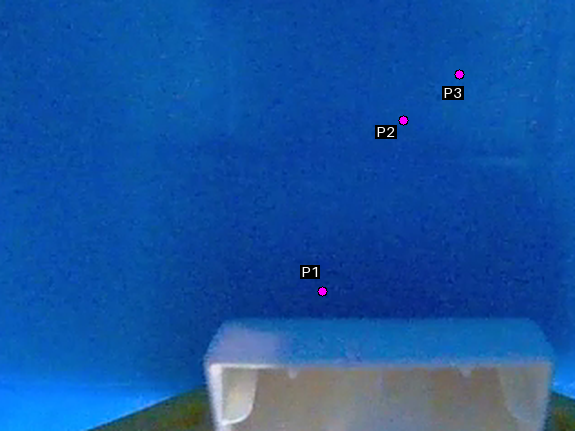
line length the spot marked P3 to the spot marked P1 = 3cm
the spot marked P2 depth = 9cm
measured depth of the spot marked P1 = 10cm
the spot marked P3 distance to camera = 9cm
